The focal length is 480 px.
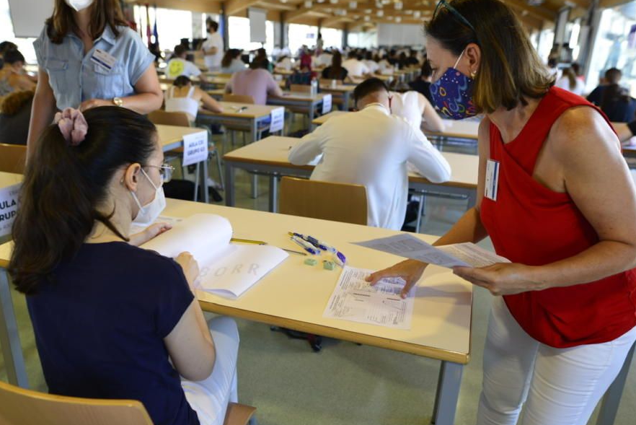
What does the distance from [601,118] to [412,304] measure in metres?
0.58

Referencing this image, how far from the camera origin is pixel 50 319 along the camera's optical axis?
0.84 meters

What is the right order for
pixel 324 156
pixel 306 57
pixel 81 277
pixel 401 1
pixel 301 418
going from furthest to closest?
pixel 401 1, pixel 306 57, pixel 324 156, pixel 301 418, pixel 81 277

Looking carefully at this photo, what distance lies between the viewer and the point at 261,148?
296cm

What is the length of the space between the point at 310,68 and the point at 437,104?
836 centimetres

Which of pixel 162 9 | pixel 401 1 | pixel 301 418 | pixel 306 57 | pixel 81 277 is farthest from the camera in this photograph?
pixel 401 1

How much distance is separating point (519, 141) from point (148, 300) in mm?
801

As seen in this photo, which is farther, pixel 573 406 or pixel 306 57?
pixel 306 57

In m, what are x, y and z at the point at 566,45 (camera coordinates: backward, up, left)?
(-11.53, 3.99, -5.95)

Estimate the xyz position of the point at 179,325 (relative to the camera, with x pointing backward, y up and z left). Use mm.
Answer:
(-859, -204, 251)

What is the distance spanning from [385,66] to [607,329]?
1107cm

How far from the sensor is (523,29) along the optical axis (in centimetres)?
98

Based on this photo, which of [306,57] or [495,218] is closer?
[495,218]

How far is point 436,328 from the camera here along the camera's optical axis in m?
1.09

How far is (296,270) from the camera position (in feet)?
4.43

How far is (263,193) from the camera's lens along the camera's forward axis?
435 cm

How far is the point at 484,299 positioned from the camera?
2.66 meters

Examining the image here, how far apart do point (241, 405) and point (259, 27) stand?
17.9 metres

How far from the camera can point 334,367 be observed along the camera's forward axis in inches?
80.8

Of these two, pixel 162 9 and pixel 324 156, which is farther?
pixel 162 9

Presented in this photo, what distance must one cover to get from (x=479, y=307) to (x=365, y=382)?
3.03 ft

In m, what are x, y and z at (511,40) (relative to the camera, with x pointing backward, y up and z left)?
(-0.97, 0.35, -0.39)

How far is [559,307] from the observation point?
1040 millimetres
